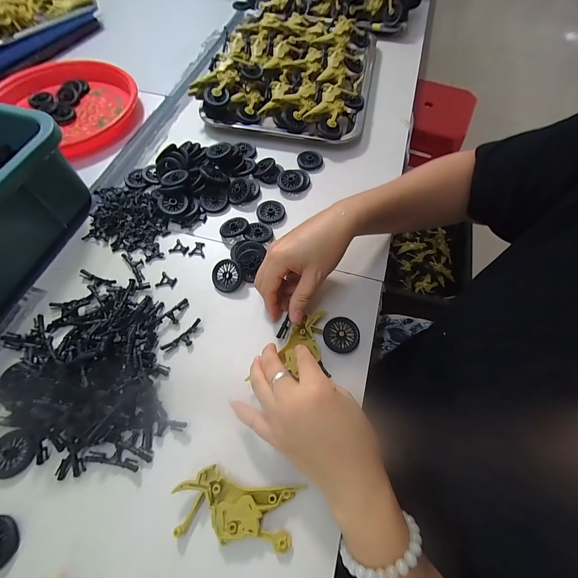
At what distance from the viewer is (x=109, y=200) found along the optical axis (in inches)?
15.68

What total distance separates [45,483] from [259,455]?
187 mm

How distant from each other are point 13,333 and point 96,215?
0.169 meters

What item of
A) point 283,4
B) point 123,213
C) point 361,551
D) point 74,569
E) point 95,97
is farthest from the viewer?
point 283,4

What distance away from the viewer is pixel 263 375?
23.8cm

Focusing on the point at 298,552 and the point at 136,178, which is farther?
the point at 136,178

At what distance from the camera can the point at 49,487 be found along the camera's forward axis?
0.245m

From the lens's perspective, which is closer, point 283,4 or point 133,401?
point 133,401

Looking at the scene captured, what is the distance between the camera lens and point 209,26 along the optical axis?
2.507 feet

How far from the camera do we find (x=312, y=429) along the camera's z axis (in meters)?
0.199

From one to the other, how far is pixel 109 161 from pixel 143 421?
15.48 inches

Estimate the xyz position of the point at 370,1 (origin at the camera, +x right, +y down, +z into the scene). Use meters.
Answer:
(0.167, -0.588, 0.585)

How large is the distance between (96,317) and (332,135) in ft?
1.292

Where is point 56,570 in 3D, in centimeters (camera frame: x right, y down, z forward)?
(-18.2, 22.0, 22.1)

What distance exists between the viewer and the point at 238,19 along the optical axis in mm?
657

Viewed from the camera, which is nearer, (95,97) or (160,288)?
(160,288)

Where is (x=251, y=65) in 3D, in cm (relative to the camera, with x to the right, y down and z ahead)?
(-6.1, -36.1, 46.4)

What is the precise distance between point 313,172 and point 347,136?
78 mm

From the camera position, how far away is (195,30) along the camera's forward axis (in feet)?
2.595

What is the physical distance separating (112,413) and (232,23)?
847 millimetres

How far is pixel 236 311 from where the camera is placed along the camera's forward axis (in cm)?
32.5

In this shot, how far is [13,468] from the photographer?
25.0 centimetres

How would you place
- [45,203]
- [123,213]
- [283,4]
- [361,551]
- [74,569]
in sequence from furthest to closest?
1. [283,4]
2. [123,213]
3. [45,203]
4. [74,569]
5. [361,551]
